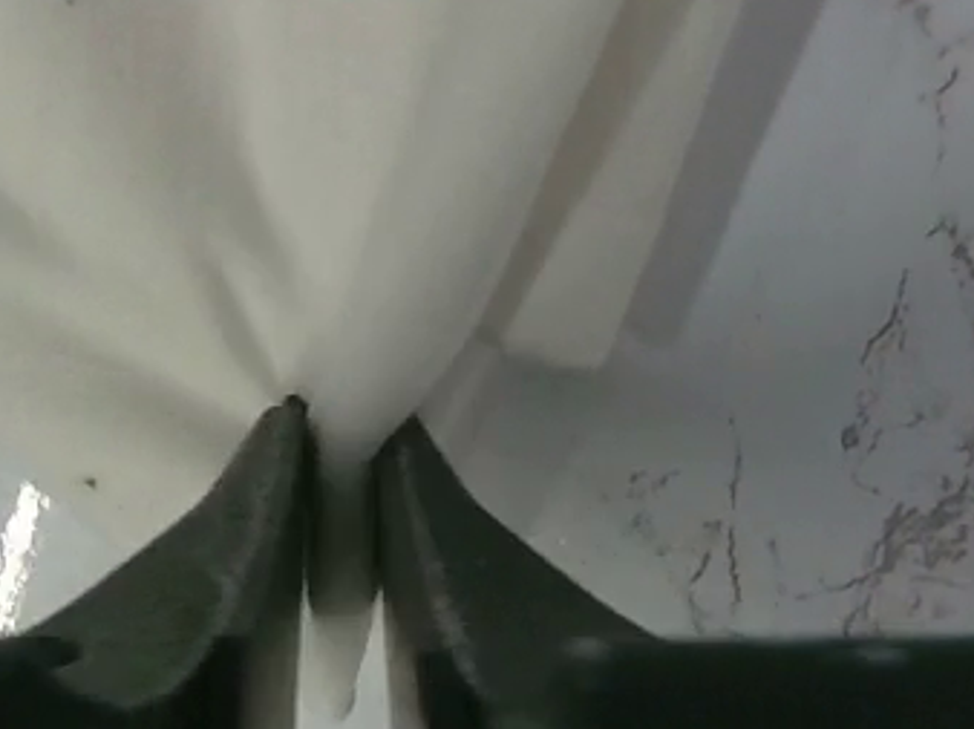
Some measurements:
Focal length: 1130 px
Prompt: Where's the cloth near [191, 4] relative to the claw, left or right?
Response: left

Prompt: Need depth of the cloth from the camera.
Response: around 0.146 m

